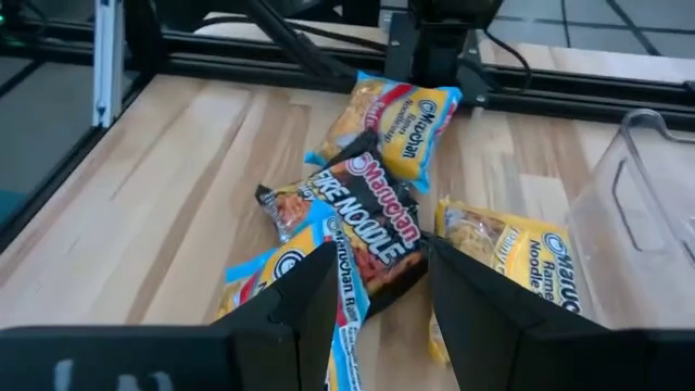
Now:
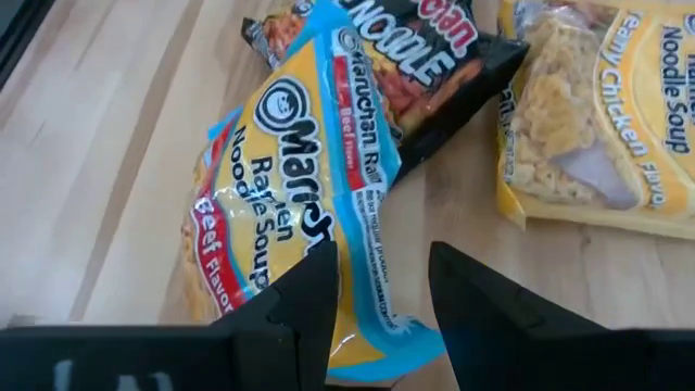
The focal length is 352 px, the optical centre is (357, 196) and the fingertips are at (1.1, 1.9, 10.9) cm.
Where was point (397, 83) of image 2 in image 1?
[367, 258]
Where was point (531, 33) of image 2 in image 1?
[454, 232]
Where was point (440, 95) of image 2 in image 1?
[394, 271]
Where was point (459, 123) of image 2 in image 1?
[405, 289]
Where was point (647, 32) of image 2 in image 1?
[522, 242]
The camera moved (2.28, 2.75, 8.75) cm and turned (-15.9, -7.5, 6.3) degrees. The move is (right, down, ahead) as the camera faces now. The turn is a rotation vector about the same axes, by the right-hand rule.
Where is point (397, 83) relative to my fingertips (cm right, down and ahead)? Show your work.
In image 1: (367, 258)
Lens distortion: small
With the camera's turn undone = (367, 258) rotated by (15.9, 7.5, -6.3) degrees = (415, 156)
Disparity in y = 156 - 83 = 73 px
Pixels from centre = 156 - 196 = -40 px
Depth = (focal length * move down - pixels from centre * move ahead) / disparity = (352 * 2.75 - (-40) * 8.75) / 73 = (968 - (-350)) / 73 = 1318 / 73 = 18.1 cm
Right of the camera = (x - centre x) * depth / focal length = (397 - 357) * 18.1 / 352 = 2.1 cm
Down from the camera = (y - centre y) * depth / focal length = (83 - 196) * 18.1 / 352 = -5.8 cm
From the fingertips = (right, down, depth) - fingertips = (2.1, -5.8, 18.1) - (1.1, 1.9, 10.9) = (1.0, -7.7, 7.2) cm
Between the fingers? no
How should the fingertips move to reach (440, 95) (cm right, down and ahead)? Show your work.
In image 1: (394, 271)
Lens distortion: small
With the camera's turn undone = (394, 271) rotated by (15.9, 7.5, -6.3) degrees = (443, 166)
Disparity in y = 166 - 95 = 71 px
Pixels from centre = 166 - 196 = -30 px
Depth = (focal length * move down - pixels from centre * move ahead) / disparity = (352 * 2.75 - (-30) * 8.75) / 71 = (968 - (-262.5)) / 71 = 1230.5 / 71 = 17.3 cm
Right of the camera = (x - centre x) * depth / focal length = (440 - 357) * 17.3 / 352 = 4.1 cm
Down from the camera = (y - centre y) * depth / focal length = (95 - 196) * 17.3 / 352 = -5.0 cm
From the fingertips = (right, down, depth) - fingertips = (4.1, -5.0, 17.3) - (1.1, 1.9, 10.9) = (3.0, -6.9, 6.4) cm
Between the fingers? no
